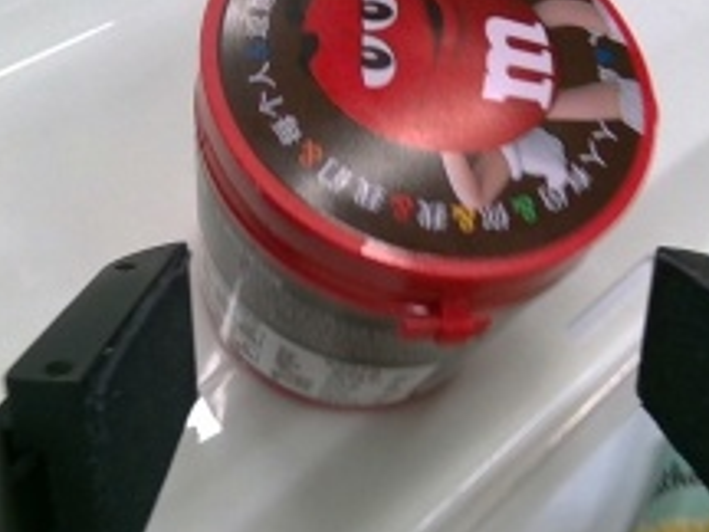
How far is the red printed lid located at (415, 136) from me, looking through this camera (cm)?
10.0
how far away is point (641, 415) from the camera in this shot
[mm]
165
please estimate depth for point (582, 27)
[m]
0.111
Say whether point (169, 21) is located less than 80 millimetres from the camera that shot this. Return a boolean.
False
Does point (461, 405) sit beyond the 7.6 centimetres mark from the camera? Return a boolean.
True
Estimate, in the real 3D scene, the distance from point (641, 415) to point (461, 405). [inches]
1.7
